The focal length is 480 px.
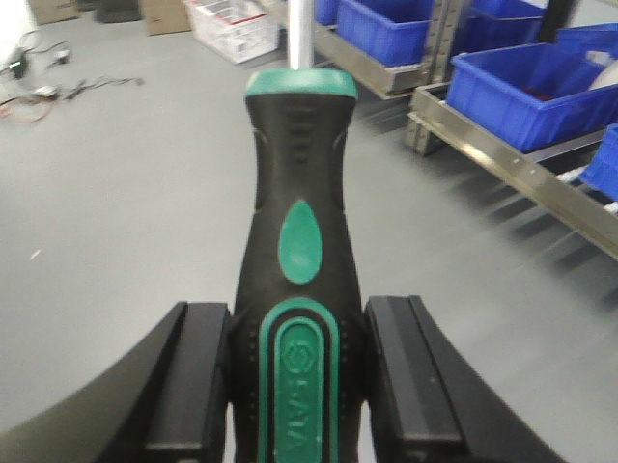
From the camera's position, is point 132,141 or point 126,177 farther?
point 132,141

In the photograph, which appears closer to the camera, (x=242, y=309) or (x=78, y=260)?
(x=242, y=309)

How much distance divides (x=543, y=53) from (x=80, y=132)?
1870mm

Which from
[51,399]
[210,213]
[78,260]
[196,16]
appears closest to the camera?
[51,399]

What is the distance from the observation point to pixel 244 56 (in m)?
2.555

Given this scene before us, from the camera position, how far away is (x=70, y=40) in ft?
9.085

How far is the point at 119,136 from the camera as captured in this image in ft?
6.808

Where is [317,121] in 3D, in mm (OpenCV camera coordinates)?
(5, -21, 113)

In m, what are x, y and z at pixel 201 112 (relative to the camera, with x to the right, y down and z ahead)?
(-0.446, -0.455, 2.211)

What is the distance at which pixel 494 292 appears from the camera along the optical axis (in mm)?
1465

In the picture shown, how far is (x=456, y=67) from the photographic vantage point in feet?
4.899

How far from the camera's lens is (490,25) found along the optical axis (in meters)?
1.871

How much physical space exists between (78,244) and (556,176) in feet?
4.938

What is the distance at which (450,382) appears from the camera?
0.282ft

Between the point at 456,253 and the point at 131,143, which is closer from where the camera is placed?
the point at 456,253

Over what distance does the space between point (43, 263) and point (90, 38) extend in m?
1.746

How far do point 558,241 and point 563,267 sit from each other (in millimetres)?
117

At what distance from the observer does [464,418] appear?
7.8 cm

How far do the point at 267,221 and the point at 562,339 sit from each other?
1.494m

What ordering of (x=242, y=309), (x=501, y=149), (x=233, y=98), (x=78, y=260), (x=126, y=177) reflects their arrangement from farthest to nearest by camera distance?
1. (x=233, y=98)
2. (x=126, y=177)
3. (x=78, y=260)
4. (x=501, y=149)
5. (x=242, y=309)

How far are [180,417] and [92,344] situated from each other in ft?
4.659

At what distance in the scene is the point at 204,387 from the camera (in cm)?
8.7

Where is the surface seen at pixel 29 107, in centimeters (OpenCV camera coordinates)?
(-125.3, -48.2, 224.7)
